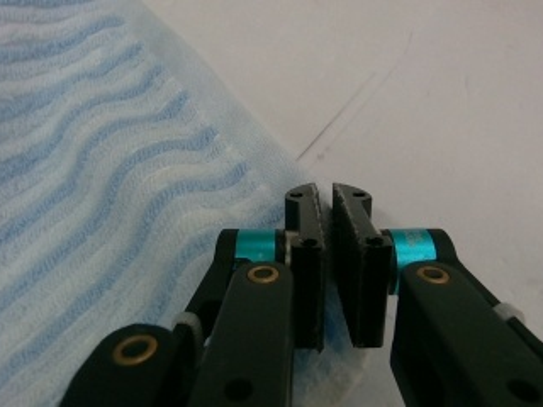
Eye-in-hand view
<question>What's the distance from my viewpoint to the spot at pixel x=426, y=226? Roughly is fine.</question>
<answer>11 centimetres</answer>
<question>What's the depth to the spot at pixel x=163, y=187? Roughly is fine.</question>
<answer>10 centimetres</answer>
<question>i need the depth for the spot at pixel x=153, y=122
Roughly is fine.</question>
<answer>12 centimetres</answer>
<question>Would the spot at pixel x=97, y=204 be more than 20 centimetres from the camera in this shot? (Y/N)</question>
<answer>N</answer>
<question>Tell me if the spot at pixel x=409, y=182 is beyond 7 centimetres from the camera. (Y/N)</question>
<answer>Y</answer>
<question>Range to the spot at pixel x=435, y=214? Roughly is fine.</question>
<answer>11 centimetres</answer>
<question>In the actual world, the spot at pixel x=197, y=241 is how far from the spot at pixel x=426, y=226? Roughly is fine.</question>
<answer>7 centimetres</answer>
